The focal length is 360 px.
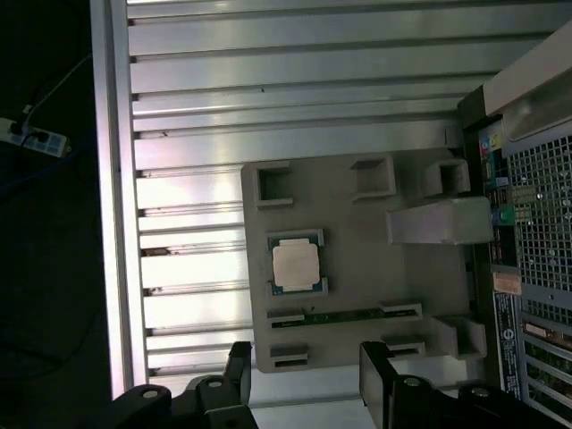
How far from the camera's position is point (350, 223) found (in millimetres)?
346

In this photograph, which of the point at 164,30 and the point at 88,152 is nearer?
the point at 164,30

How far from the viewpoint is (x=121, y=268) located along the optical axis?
1.127ft

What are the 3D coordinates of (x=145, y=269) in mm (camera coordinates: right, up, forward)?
(-136, -49, 344)

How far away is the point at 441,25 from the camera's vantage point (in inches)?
14.21

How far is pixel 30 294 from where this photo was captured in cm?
109.3

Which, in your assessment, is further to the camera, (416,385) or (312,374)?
(312,374)

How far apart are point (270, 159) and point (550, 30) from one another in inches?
12.66

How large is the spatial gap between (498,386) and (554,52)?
0.961 ft

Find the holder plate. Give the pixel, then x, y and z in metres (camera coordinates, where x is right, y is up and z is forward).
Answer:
(357,223), at (0.072, -0.004, 0.346)

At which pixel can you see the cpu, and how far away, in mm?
(296,265), 328 mm

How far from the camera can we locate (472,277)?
346mm

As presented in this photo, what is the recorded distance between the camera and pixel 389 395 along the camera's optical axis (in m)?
0.116

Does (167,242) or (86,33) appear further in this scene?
(86,33)

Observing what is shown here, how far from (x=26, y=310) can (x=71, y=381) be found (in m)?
0.261

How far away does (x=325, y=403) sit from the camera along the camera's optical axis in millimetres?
346

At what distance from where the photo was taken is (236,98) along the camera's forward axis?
35.4cm

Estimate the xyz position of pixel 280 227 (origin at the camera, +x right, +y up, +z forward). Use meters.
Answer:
(-0.004, -0.008, 0.343)

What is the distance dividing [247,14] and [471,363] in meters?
0.416
